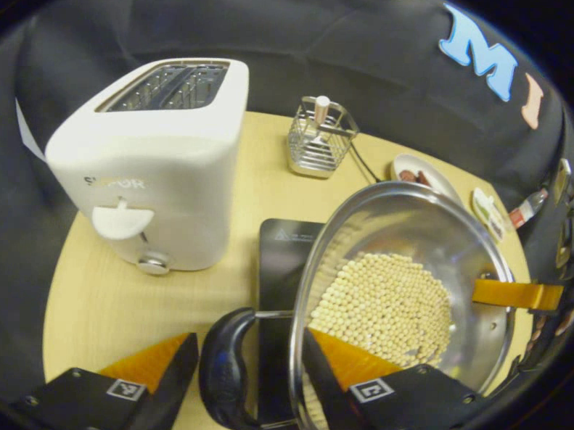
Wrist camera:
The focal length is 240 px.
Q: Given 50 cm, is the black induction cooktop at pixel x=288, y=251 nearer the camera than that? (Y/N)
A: Y
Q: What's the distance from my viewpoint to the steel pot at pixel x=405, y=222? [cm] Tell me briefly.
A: Approximately 22.0 cm.
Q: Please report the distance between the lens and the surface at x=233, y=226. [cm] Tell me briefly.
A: About 27.0 cm from the camera.
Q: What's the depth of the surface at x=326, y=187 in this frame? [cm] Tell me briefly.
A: Its depth is about 35.6 cm.
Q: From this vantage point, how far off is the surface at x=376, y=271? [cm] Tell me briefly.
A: I'd say 21.7 cm.
